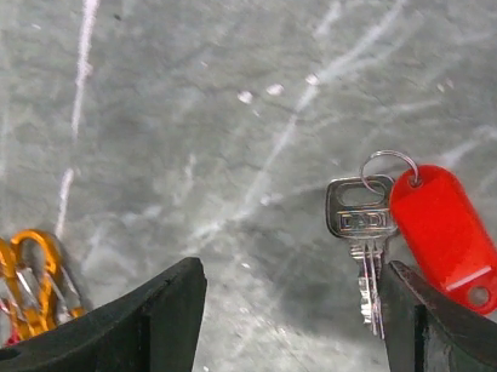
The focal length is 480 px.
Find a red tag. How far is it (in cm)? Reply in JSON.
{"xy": [461, 262], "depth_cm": 13.7}
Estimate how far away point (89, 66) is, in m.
0.179
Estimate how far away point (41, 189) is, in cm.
19.3
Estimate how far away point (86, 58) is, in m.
0.179
